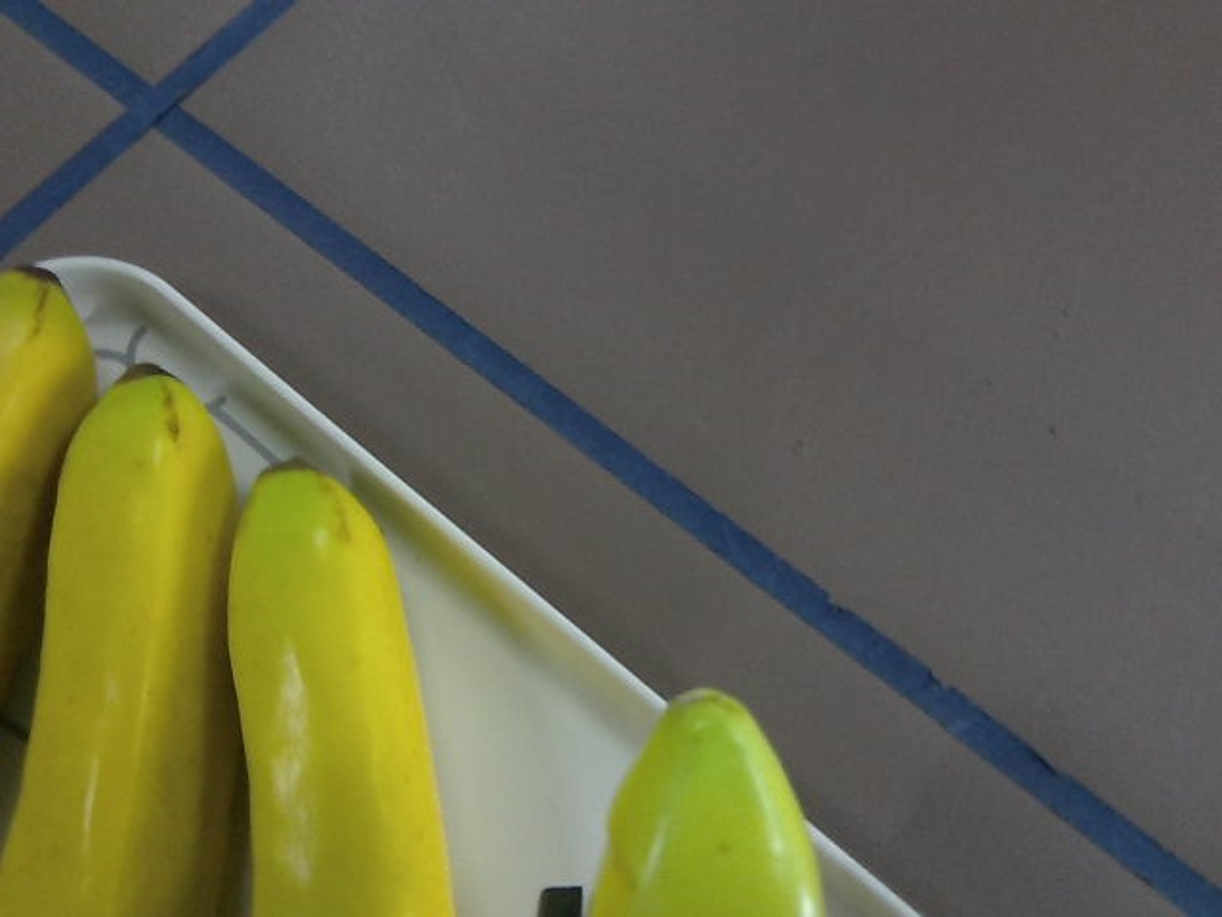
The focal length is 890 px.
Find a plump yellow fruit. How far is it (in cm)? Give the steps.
Location: (346, 810)
Endpoints: (239, 702), (417, 685)
Size in pixels = sqrt((417 - 239)^2 + (702 - 685)^2) = 179 px
Real size ≈ 3.6 cm
Depth = focal length * real size / size in pixels = 890 * 3.6 / 179 = 17.9 cm
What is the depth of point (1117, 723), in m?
0.22
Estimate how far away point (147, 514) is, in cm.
19.1
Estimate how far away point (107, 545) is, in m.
0.19
